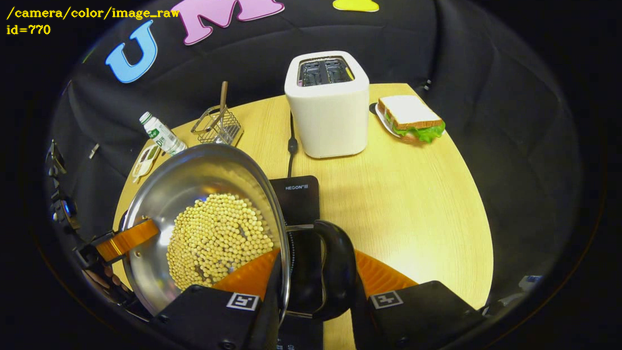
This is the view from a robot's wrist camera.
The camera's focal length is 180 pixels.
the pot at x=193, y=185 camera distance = 22.0 centimetres
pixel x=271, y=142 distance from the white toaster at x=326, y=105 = 22.0 centimetres
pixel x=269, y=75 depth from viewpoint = 57.5 centimetres
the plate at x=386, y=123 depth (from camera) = 35.4 centimetres
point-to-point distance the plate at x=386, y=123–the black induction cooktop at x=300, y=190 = 25.3 centimetres
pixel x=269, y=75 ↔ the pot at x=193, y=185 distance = 57.1 centimetres
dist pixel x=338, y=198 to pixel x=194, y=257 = 24.3 centimetres
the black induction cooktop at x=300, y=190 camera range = 26.4 centimetres
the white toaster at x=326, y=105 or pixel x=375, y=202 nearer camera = the white toaster at x=326, y=105
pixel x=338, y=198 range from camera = 29.7 centimetres
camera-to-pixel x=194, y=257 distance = 17.1 centimetres
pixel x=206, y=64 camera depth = 46.8 centimetres
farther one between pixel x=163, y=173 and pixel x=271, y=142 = pixel x=271, y=142
